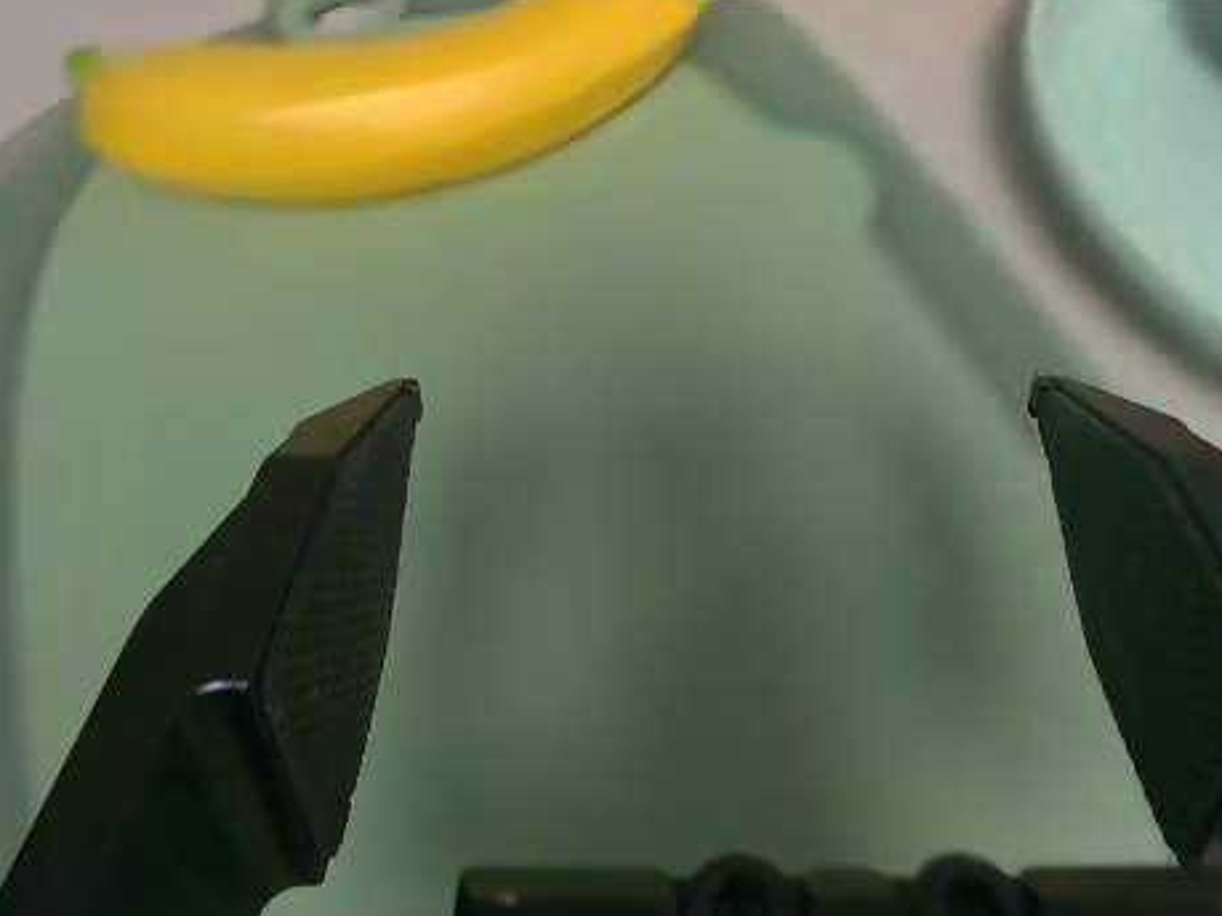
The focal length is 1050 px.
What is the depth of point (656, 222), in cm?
23.3
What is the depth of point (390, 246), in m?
0.232
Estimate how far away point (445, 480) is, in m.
0.199
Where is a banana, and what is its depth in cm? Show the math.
Position in the image: (384, 115)
Endpoints: (101, 153), (682, 47)
Size in pixels = √((682 - 101)² + (153 - 47)²) = 591 px
True size ≈ 13.7 cm
Depth = focal length × true size / size in pixels = 1050 × 13.7 / 591 = 24.3 cm
